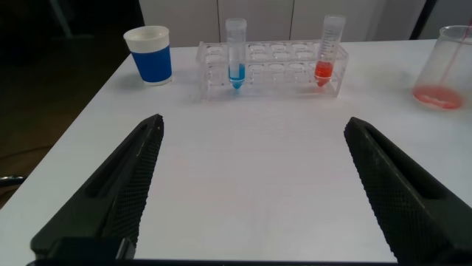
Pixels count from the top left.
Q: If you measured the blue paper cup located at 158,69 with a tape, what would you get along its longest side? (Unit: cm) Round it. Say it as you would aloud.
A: Eleven centimetres
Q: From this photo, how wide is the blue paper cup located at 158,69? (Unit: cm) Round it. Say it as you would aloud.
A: Six centimetres
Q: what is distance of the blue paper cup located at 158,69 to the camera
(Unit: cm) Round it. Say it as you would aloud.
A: Forty-four centimetres
